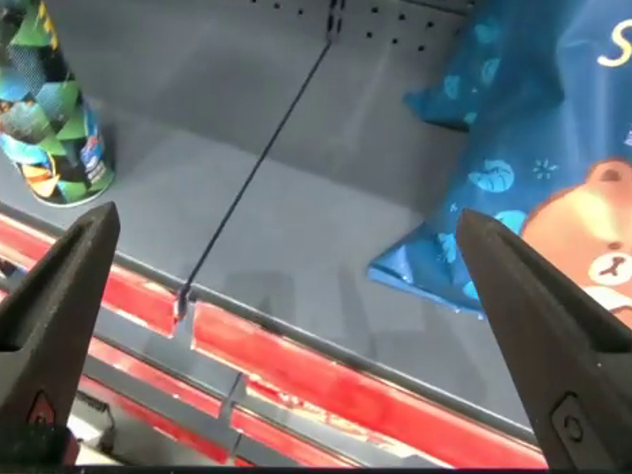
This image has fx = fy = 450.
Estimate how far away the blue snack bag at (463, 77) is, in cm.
32.0
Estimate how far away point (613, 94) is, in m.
0.197
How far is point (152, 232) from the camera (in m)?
0.316
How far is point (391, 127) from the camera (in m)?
0.364
